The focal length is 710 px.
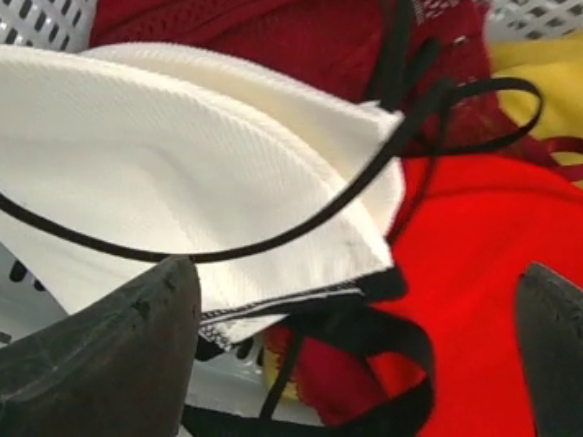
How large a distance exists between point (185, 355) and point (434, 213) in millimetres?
139

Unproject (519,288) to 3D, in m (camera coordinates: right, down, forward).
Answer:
(0.047, 0.015, 0.142)

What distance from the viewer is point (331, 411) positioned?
10.81 inches

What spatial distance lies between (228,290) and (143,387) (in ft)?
0.386

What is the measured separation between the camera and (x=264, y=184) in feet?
0.655

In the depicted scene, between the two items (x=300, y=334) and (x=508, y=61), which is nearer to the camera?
(x=300, y=334)

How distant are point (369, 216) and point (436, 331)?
0.235 feet

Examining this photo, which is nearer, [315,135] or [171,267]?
[171,267]

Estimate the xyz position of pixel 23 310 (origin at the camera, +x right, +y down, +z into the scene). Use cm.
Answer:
(-10.1, 3.5, 28.4)

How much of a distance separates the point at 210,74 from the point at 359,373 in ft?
0.436

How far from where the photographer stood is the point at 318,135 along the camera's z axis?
0.204 meters

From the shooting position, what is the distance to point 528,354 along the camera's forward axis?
13.6cm

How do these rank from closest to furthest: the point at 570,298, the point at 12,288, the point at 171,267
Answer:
the point at 570,298 → the point at 171,267 → the point at 12,288

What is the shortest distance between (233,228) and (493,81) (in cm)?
11.8

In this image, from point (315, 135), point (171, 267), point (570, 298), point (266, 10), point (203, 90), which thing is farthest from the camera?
point (266, 10)

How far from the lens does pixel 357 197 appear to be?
0.683 ft

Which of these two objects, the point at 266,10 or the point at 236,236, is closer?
the point at 236,236

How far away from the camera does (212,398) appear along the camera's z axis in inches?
11.28

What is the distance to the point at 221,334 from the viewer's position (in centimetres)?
26.6

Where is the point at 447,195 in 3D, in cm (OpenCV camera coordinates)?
(5.8, -0.8, 25.7)

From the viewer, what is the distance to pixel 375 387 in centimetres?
27.2

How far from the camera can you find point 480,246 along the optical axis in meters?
0.260

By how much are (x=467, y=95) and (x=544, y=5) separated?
0.238 feet
